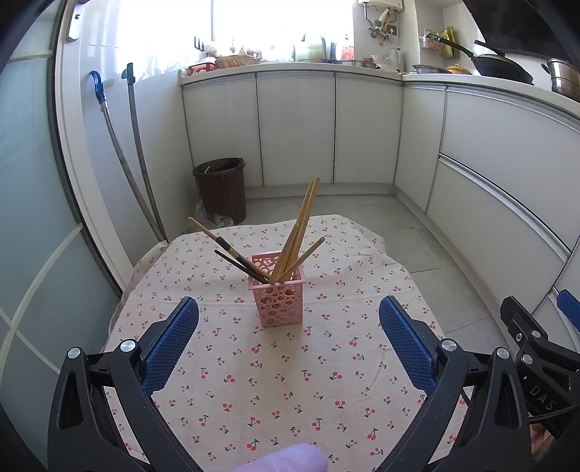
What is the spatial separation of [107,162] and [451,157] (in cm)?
123.1

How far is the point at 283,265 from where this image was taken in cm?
33.0

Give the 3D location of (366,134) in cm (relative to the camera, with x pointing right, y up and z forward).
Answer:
(42.3, 56.6, 110.0)

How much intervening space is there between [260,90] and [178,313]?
1153 mm

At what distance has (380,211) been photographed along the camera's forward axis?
117.5 cm

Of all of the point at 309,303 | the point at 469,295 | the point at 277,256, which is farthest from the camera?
the point at 469,295

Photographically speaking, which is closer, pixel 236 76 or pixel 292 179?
pixel 236 76

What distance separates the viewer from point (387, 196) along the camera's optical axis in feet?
4.299

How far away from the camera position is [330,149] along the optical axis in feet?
3.771

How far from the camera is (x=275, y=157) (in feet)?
3.817

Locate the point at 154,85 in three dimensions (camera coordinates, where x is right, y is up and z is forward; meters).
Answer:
(-0.562, 0.629, 0.641)

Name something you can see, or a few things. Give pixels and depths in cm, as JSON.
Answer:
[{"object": "cherry-print table", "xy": [254, 378], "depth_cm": 26.8}]

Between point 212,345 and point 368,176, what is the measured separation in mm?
1237

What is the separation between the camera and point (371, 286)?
0.406 m

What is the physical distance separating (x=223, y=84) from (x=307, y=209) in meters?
1.001

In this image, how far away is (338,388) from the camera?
25.1cm

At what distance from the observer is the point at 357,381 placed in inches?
10.10

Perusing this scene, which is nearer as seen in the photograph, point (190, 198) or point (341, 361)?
point (341, 361)
